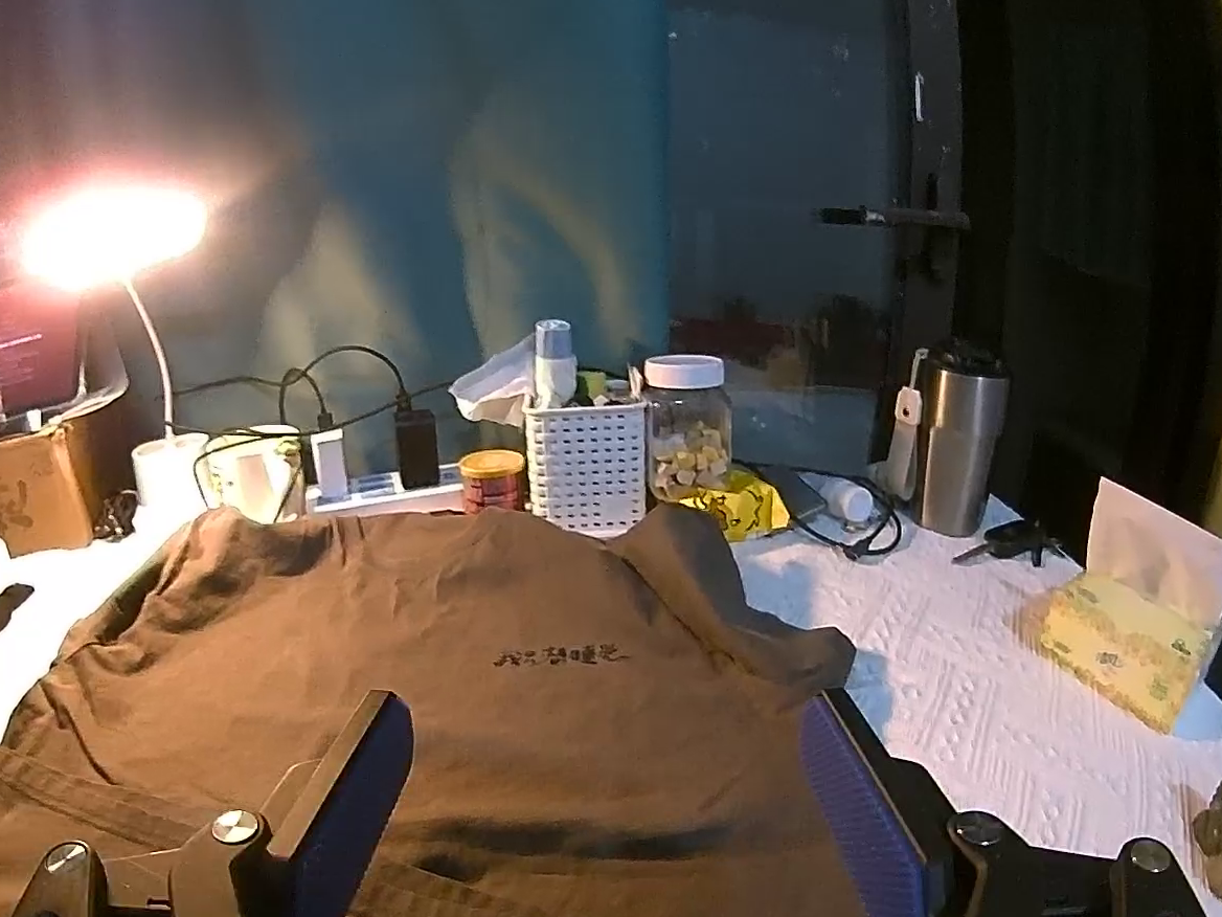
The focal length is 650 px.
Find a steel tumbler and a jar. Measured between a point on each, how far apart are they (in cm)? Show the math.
Steel tumbler: pixel (960, 438), depth ≈ 49.4 cm
Jar: pixel (688, 443), depth ≈ 52.3 cm
Offset in the image plane ≈ 23.9 cm
Depth offset = 52.3 - 49.4 = 2.9 cm
Total distance = √(offset in the image plane² + depth offset²) = √(23.9² + 2.9²) = 24.1 cm
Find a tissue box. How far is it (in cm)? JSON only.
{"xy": [1128, 647], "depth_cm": 29.1}
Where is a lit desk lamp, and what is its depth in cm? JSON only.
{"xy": [113, 228], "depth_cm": 38.4}
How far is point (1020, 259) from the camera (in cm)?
56.5
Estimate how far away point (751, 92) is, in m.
0.54
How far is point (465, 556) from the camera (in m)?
0.47
